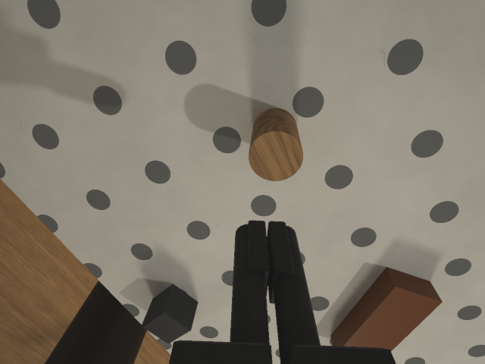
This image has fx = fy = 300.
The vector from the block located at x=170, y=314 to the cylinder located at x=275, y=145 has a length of 16.1 centimetres.
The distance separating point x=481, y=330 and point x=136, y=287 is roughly 28.5 centimetres.
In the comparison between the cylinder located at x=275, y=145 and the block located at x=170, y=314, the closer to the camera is the cylinder.
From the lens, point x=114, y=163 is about 19.8 centimetres away.
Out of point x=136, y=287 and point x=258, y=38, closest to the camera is point x=258, y=38.
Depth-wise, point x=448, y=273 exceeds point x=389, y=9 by 7.5 centimetres.
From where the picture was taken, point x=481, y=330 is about 24.5 centimetres away.
